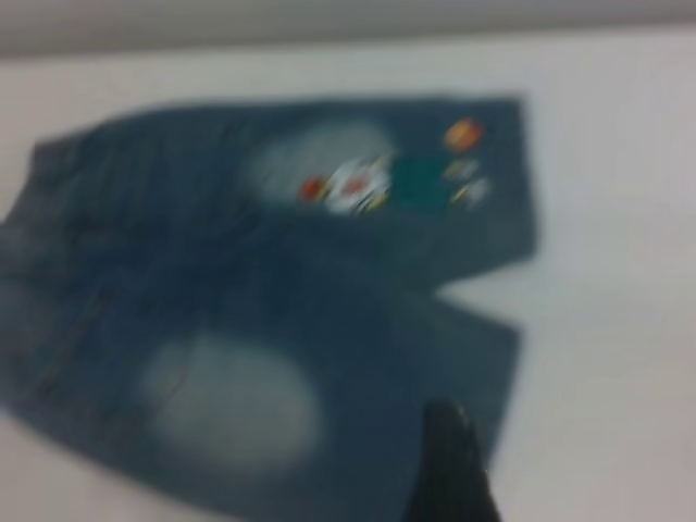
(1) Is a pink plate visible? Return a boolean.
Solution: false
